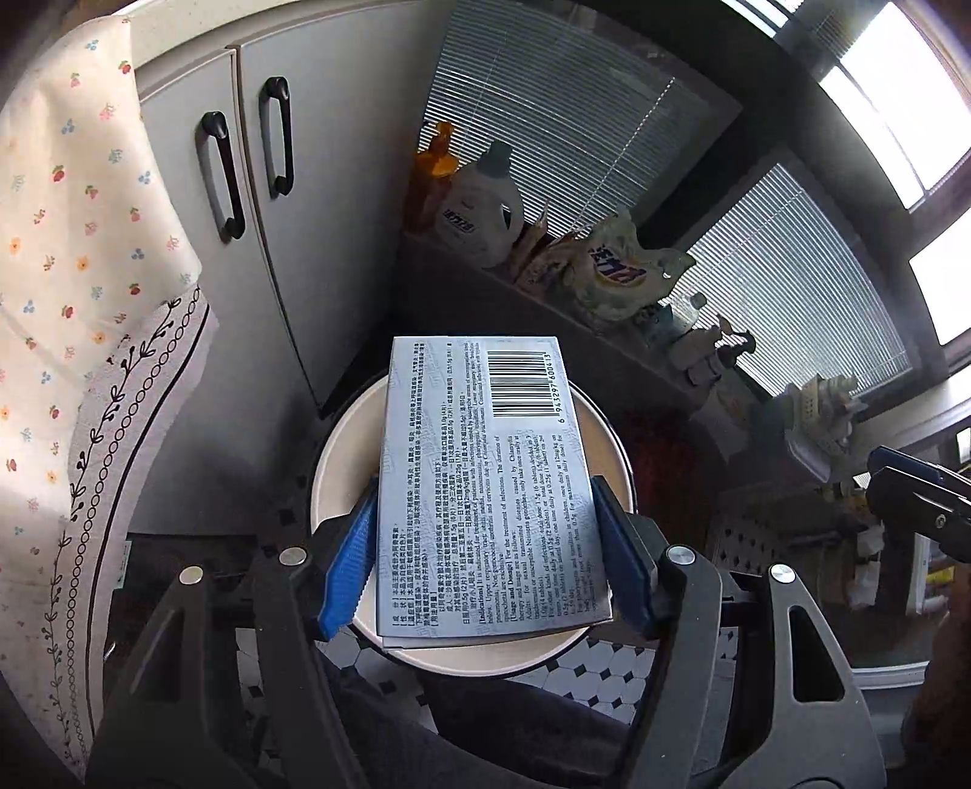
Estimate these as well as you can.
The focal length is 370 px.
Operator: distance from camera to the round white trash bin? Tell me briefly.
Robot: About 28.5 cm from the camera.
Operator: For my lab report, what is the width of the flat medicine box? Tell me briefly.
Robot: Just about 6.2 cm.
